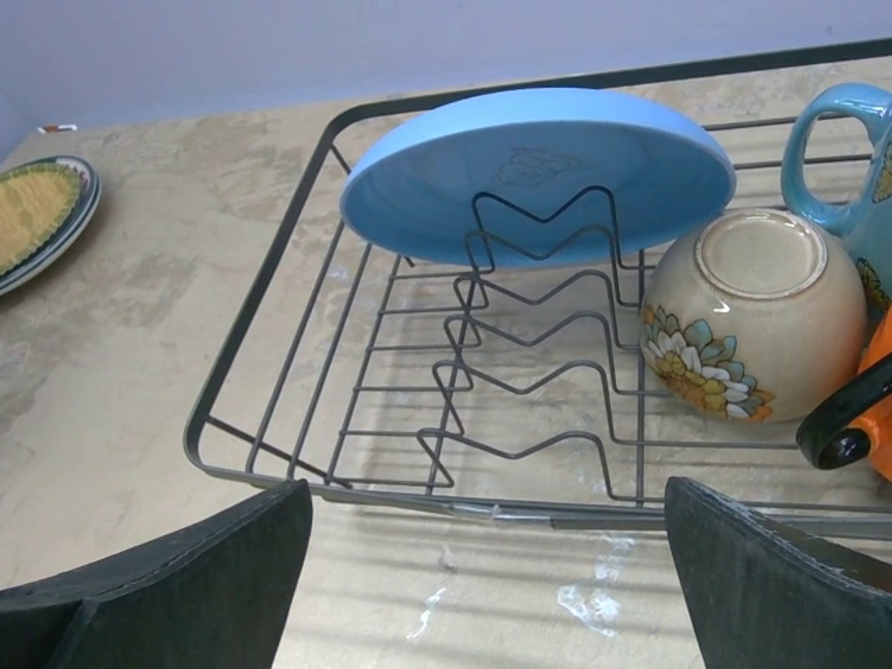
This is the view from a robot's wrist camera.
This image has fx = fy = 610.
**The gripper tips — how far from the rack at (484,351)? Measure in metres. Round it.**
The gap is 0.25 metres.

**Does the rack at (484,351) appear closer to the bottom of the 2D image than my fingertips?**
No.

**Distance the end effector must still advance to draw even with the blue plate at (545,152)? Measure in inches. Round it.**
It's 8 inches.

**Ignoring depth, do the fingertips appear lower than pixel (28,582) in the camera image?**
No.

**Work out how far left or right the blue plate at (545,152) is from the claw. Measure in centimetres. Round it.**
That's 3 centimetres right.

